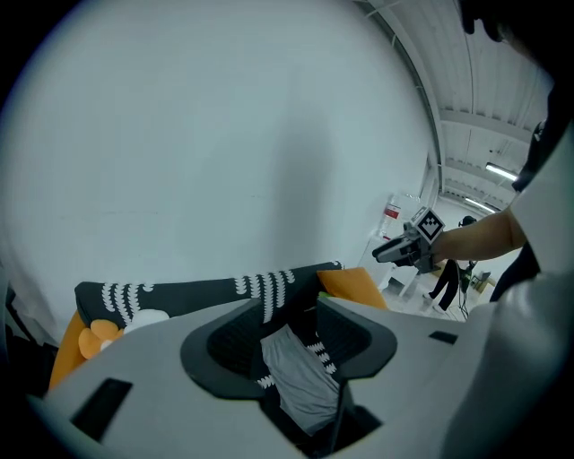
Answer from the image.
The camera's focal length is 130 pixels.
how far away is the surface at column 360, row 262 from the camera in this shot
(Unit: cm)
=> 122.2
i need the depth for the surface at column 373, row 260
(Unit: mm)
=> 1119
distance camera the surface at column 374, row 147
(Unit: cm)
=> 72.5
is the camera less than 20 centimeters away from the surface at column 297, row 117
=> no
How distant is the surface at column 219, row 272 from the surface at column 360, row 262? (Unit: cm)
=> 123.5
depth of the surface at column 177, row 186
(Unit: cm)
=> 35.7
